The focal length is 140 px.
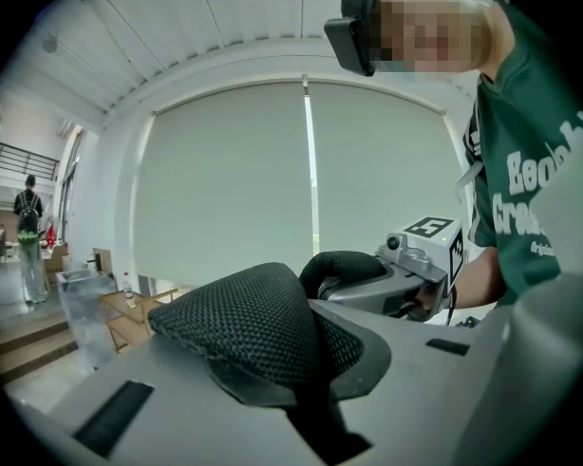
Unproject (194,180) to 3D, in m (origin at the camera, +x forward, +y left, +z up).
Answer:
(1.115, 0.884, 0.466)

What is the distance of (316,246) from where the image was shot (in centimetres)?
106.2

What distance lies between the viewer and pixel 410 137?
1.050m

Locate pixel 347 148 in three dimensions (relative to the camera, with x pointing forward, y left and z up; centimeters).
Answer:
(106.1, -47.1, 72.0)

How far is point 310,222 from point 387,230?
653mm

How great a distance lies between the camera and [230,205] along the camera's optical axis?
109.7cm

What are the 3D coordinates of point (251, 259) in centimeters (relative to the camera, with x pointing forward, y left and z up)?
(107.9, 31.1, -20.6)

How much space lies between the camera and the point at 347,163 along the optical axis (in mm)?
1060

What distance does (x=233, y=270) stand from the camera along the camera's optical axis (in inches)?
42.58

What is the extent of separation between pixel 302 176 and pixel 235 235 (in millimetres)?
704

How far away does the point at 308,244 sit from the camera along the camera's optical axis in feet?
3.492

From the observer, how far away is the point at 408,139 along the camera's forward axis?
41.34 inches

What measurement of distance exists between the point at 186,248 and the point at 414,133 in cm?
256.6

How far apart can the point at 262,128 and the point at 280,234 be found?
37.75 inches

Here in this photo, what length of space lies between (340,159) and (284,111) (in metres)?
0.707

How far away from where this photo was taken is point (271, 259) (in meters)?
1.071

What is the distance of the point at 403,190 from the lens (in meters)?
1.047

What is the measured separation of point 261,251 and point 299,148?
0.886 metres
